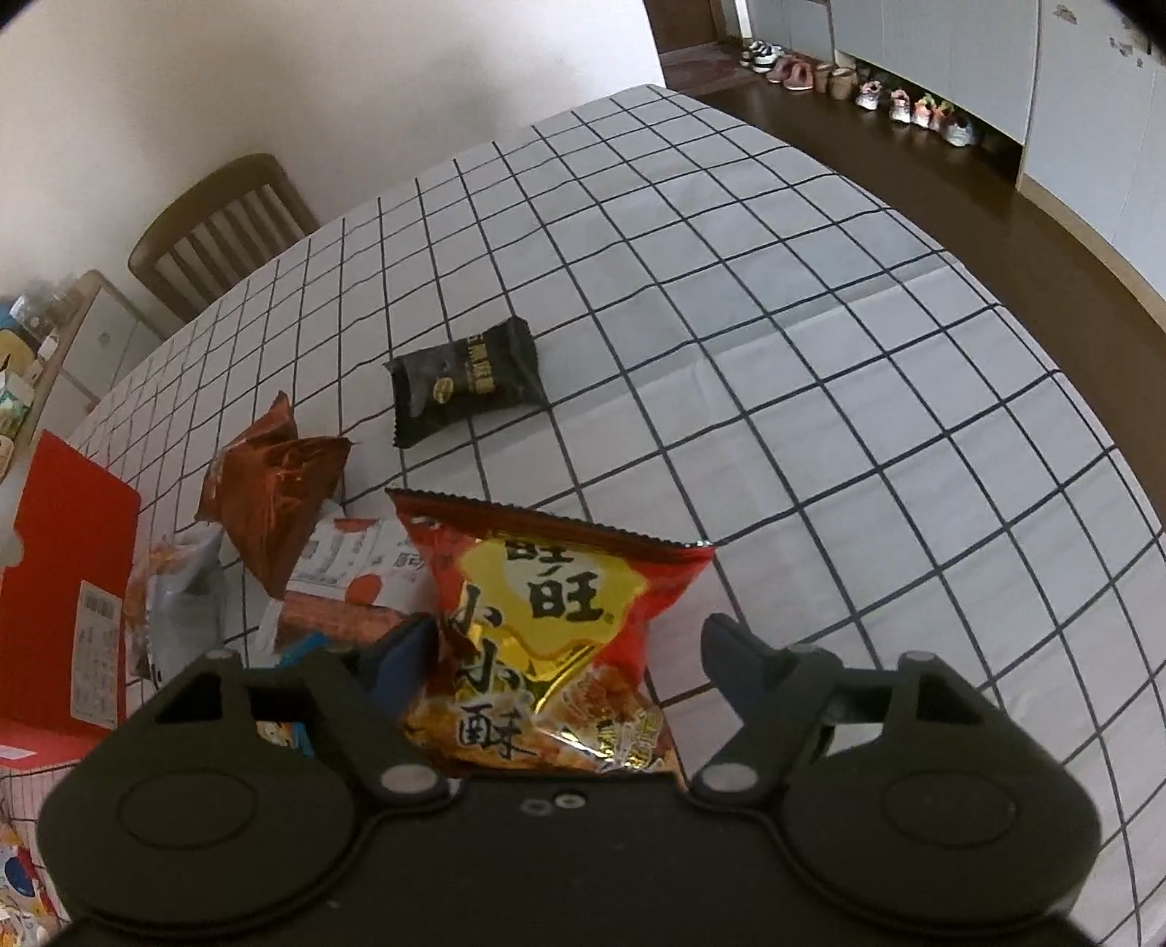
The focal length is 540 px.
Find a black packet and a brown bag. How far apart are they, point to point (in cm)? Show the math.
Black packet: pixel (459, 379), depth ≈ 23.2 cm
Brown bag: pixel (269, 484), depth ≈ 21.2 cm
Gap across the image ≈ 9.5 cm
Depth gap = 23.2 - 21.2 = 2.0 cm
Distance = √(gap across the image² + depth gap²) = √(9.5² + 2.0²) = 9.7 cm
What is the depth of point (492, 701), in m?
0.13
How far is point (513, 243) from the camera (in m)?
0.31
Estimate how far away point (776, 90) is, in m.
1.69
